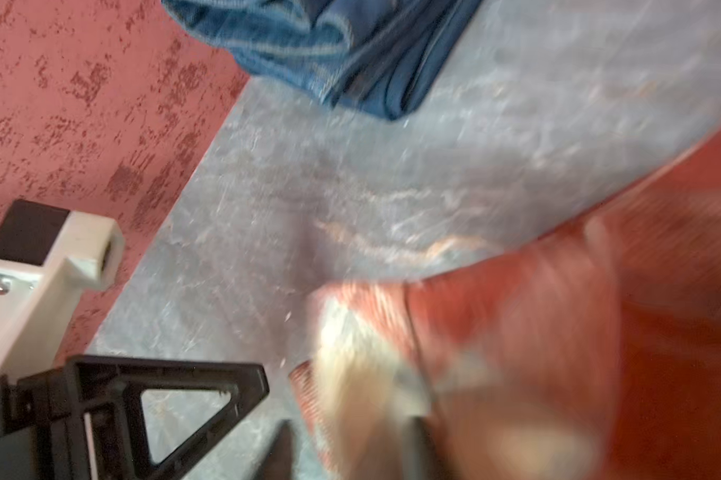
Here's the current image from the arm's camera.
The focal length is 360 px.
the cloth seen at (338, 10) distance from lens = 0.195 meters
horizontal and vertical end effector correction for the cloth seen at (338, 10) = left: 0.000 meters; up: 0.103 meters
